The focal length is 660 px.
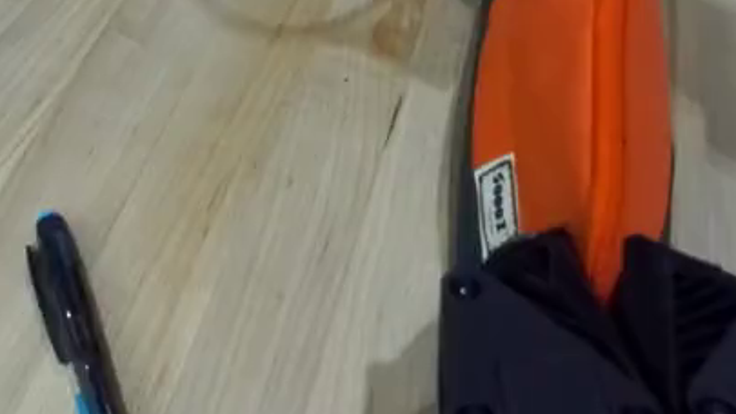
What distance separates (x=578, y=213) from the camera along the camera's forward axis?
0.190 meters

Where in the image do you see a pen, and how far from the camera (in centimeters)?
[80, 367], 22.9 centimeters

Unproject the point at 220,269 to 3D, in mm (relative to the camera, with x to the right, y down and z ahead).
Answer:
(-56, 24, 259)

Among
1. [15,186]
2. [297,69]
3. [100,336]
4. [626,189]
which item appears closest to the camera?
[626,189]

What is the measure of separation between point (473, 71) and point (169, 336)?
0.183 meters

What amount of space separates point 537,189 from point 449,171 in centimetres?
8.5

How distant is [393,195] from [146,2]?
0.152m

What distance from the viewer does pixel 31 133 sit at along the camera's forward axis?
280 mm

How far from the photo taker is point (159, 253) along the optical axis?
10.23 inches

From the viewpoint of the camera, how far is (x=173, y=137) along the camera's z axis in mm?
285

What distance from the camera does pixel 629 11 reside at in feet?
0.675

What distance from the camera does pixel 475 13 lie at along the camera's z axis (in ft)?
1.112

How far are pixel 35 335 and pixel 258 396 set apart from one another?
0.263 ft

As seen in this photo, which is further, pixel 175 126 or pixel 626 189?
pixel 175 126

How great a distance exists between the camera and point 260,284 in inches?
10.12

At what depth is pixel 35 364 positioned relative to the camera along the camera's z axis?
0.236 meters

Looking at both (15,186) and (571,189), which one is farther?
(15,186)

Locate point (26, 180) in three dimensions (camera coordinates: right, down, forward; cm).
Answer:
(-13.2, -1.0, 27.0)
